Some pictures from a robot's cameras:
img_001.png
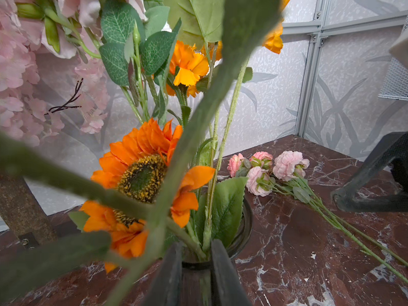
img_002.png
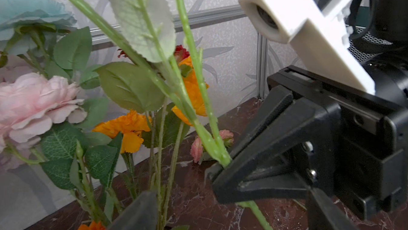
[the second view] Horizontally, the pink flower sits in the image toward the left.
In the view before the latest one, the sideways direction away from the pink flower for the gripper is left.
